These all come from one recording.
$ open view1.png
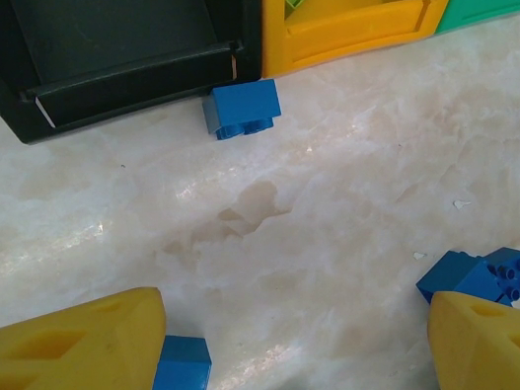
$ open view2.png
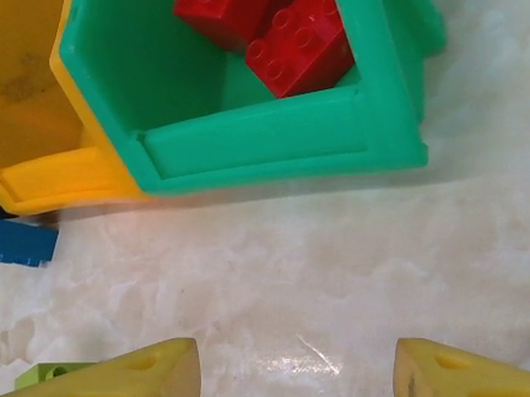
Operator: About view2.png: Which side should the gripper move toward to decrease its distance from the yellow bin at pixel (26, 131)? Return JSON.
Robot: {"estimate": "left"}
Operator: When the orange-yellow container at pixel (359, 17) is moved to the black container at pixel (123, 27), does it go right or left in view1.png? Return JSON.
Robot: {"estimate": "left"}
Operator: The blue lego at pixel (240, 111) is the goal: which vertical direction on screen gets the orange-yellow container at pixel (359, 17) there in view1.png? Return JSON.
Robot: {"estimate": "down"}
